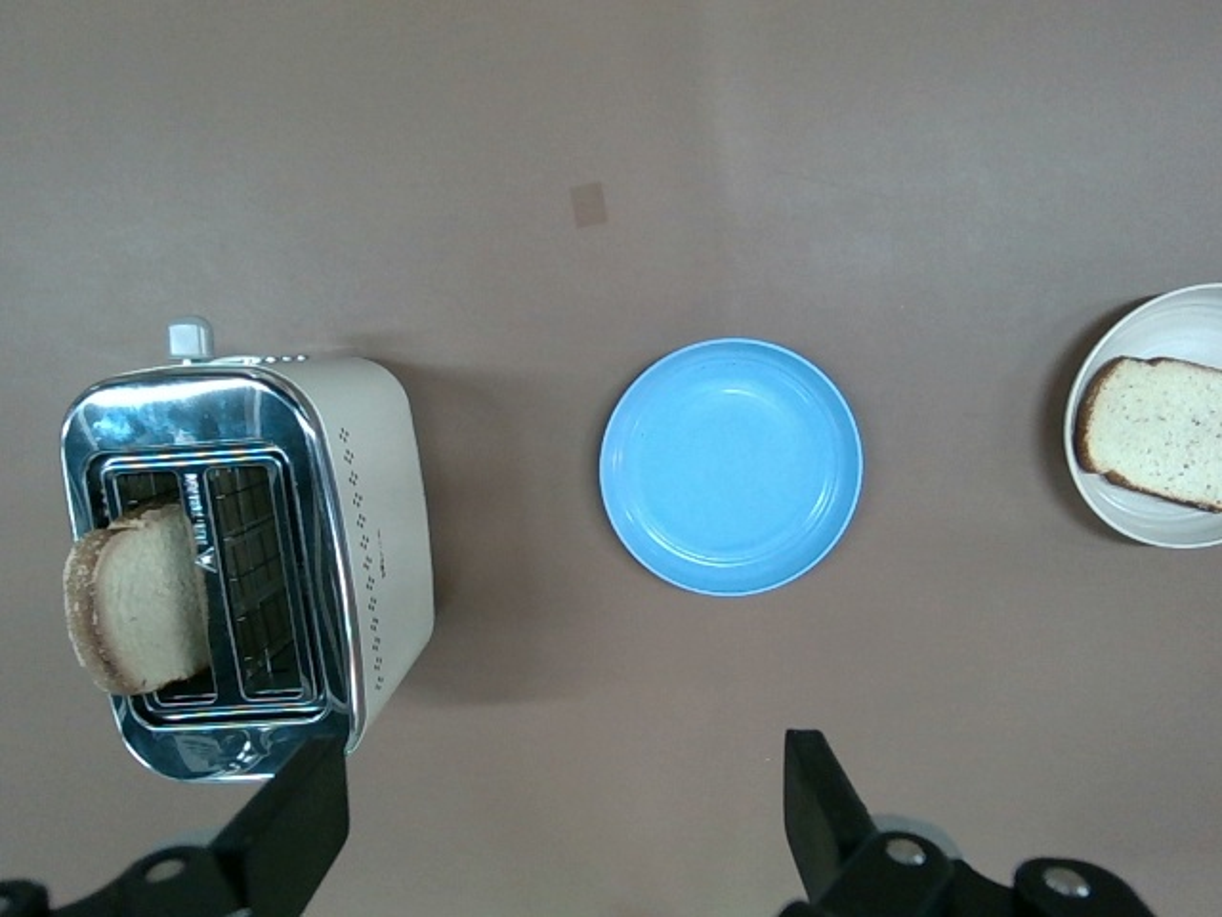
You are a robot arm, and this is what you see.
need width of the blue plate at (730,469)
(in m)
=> 0.201 m
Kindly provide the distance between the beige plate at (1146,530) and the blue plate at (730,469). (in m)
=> 0.328 m
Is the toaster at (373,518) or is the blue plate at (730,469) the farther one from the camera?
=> the blue plate
